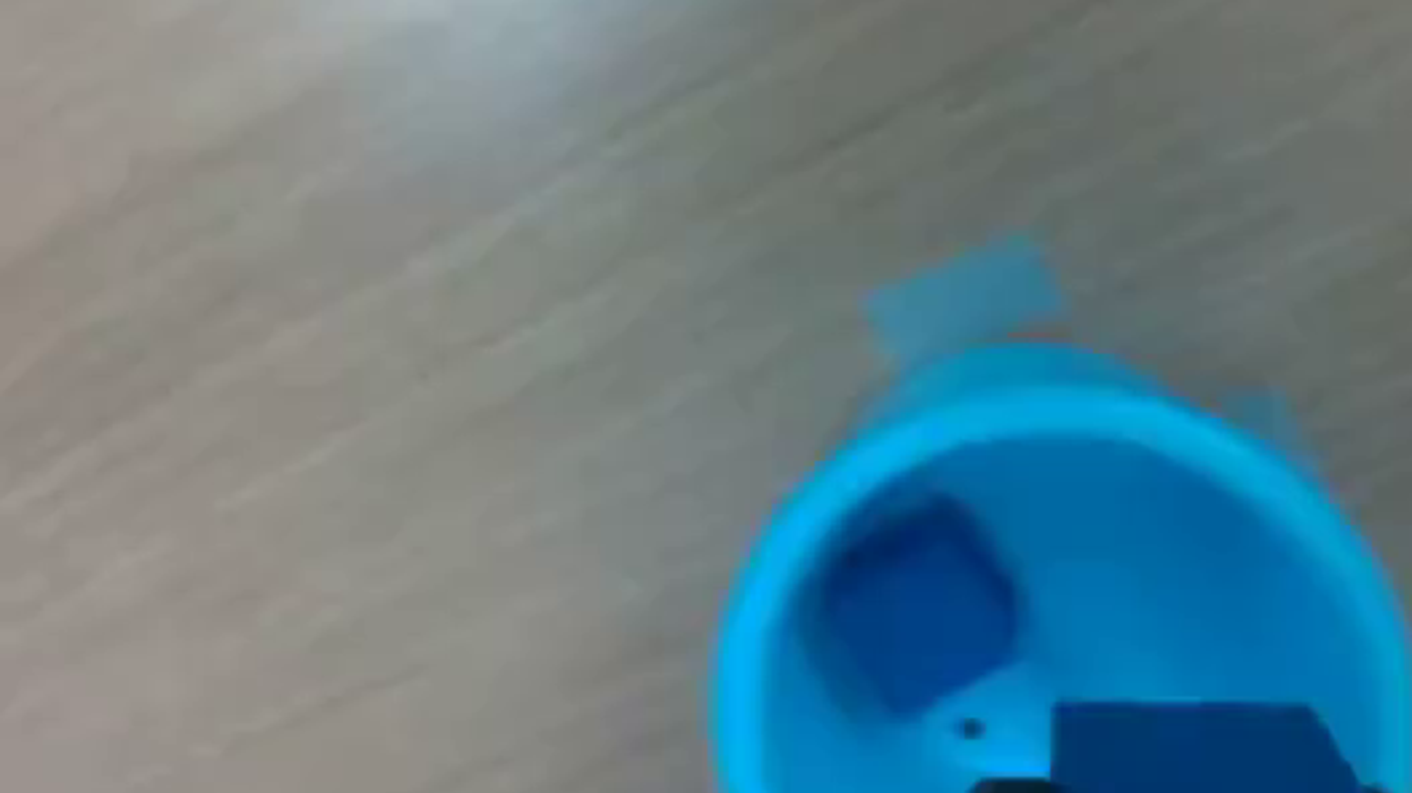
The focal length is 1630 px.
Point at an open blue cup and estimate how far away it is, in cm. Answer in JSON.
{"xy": [1180, 529], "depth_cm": 29.6}
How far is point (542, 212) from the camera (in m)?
0.300
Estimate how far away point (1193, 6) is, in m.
0.286
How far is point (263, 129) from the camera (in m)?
0.299
